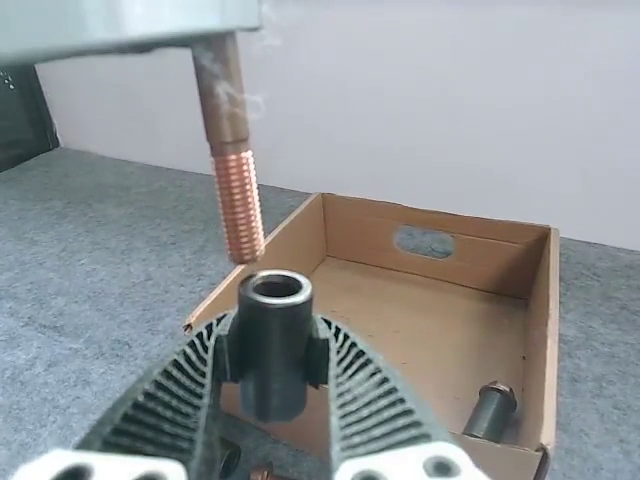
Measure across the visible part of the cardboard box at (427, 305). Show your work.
Real size ~ 19.4 cm
Opposite edges: (277, 229), (556, 371)
Apparent size = sqrt((556 - 277)**2 + (371 - 229)**2) = 313 px
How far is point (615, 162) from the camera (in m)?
0.37
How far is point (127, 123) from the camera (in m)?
0.61
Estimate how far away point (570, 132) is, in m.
0.38
